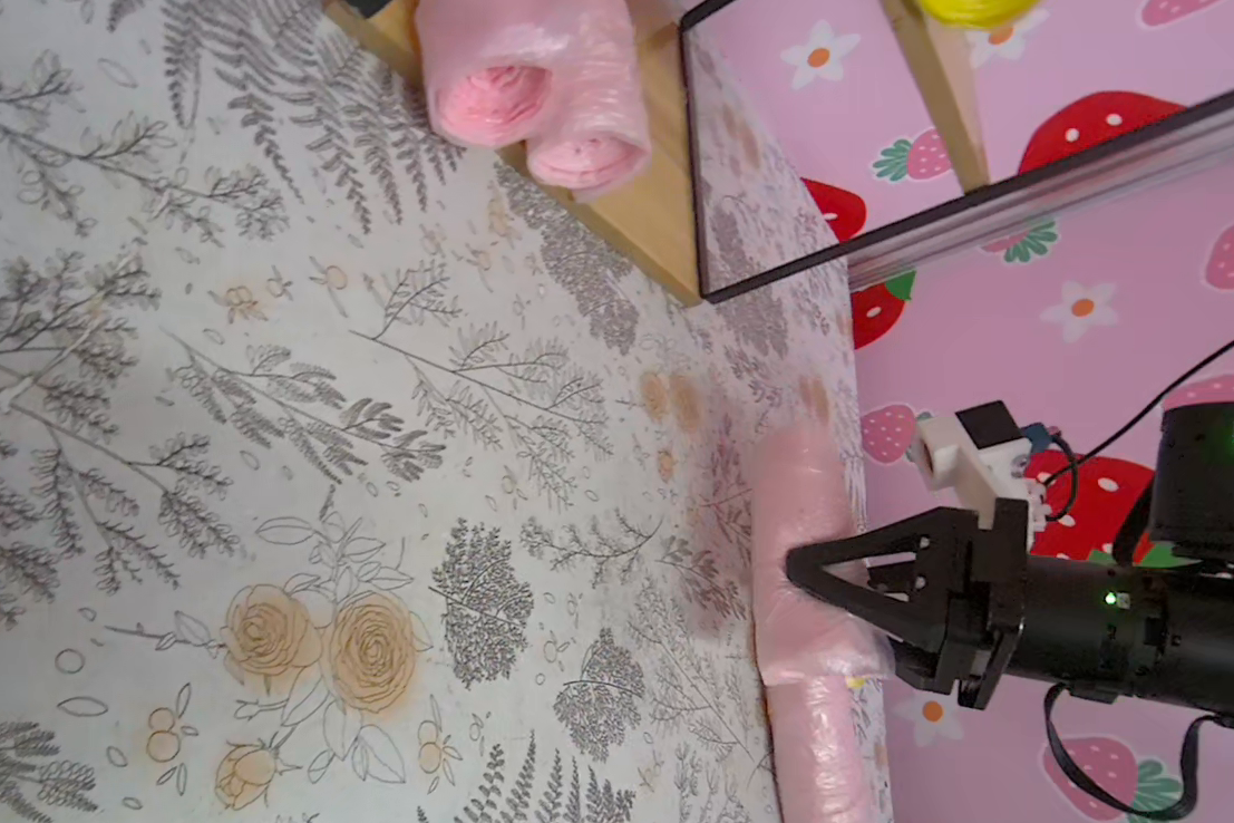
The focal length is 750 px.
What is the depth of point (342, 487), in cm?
25.7
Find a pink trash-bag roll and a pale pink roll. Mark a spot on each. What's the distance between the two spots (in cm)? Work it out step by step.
Pink trash-bag roll: at (492, 11), depth: about 27.5 cm
Pale pink roll: at (819, 770), depth: about 46.3 cm
Gap across the image: about 37.4 cm
Depth gap = 46.3 - 27.5 = 18.8 cm
Total distance = sqrt(gap across the image^2 + depth gap^2) = sqrt(37.4^2 + 18.8^2) = 41.9 cm
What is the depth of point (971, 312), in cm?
78.8
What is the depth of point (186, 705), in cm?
20.6
